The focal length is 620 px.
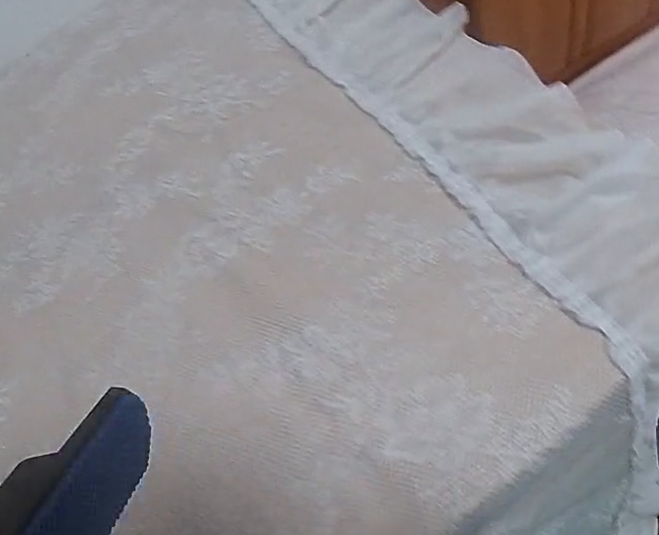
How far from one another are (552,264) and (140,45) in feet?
1.330

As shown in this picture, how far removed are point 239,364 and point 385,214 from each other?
0.364 feet

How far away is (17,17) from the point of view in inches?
21.40

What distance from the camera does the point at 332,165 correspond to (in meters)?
0.364

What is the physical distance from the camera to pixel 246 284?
0.333 meters

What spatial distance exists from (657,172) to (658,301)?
6.8 cm

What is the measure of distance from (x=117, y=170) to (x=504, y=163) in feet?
0.872

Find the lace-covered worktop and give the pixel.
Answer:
[243,263]

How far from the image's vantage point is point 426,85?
375mm

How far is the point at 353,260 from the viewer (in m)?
0.322

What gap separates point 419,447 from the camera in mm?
258

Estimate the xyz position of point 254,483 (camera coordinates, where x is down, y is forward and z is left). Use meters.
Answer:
(0.098, 0.269, 0.035)

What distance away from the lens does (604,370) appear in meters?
0.251

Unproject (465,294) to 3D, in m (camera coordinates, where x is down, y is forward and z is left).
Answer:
(0.013, 0.292, -0.065)

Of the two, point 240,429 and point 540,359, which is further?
point 240,429

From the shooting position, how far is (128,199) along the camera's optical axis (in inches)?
15.69

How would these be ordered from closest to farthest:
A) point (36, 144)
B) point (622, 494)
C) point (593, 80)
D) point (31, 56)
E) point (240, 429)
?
point (240, 429)
point (622, 494)
point (36, 144)
point (31, 56)
point (593, 80)

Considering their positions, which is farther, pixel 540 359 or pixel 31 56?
pixel 31 56
